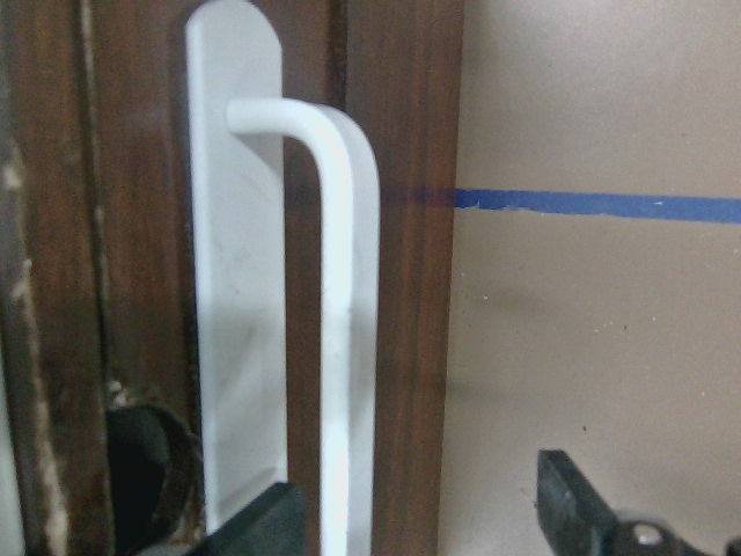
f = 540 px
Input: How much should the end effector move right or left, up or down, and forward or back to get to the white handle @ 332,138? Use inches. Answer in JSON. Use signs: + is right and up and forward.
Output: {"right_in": -0.8, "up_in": 3.6, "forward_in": -1.8}
